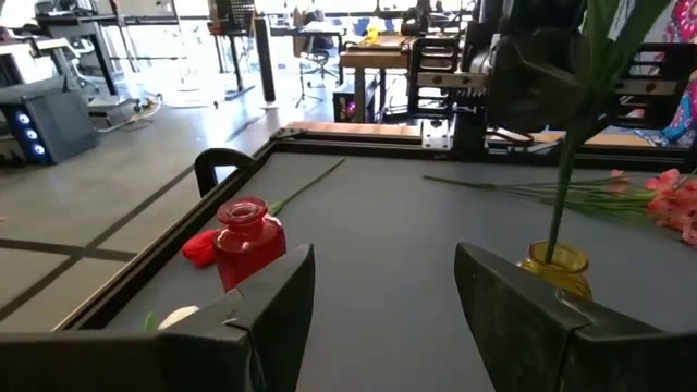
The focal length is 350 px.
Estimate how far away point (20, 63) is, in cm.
269.8
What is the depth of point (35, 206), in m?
2.206
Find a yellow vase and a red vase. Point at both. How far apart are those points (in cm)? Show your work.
Yellow vase: pixel (562, 272), depth ~ 22.6 cm
Red vase: pixel (251, 235), depth ~ 24.8 cm
Gap across the image ~ 20.8 cm
Depth gap = 24.8 - 22.6 = 2.2 cm
Straight-line distance = sqrt(gap across the image**2 + depth gap**2) = sqrt(20.8**2 + 2.2**2) = 20.9 cm
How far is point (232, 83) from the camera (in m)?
4.320
